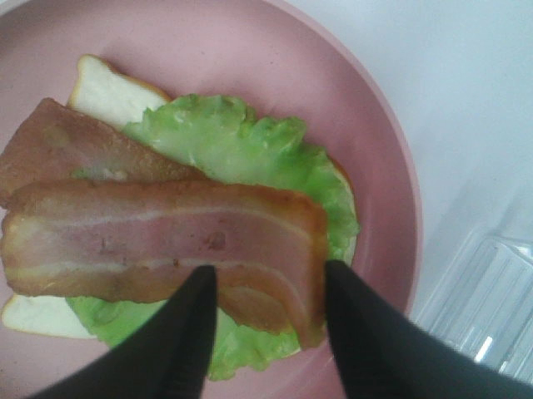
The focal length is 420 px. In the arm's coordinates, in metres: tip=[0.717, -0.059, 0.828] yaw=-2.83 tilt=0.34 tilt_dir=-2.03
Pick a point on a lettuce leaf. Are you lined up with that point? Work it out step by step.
Lettuce leaf: at (213, 133)
Going straight down, the gripper lands at: (243, 259)
Error right in the image ~ -0.009 m
Error up in the image ~ 0.045 m
Image right, in the arm's axes = (cos(yaw), sin(yaw)) = (cos(-2.83), sin(-2.83)) = (-0.952, -0.307)
Image up, in the arm's axes = (-sin(yaw), cos(yaw)) = (0.307, -0.952)
Move = error right * image right + error up * image up = -0.009 * (-0.952, -0.307) + 0.045 * (0.307, -0.952) = (0.022, -0.040) m
New position = tip + move = (0.717, -0.059) + (0.022, -0.040) = (0.739, -0.099) m
Length of the move = sqrt(0.022**2 + (-0.040)**2) = 0.046 m
Lined up (within 0.02 m)? 0.046 >= 0.02, so no
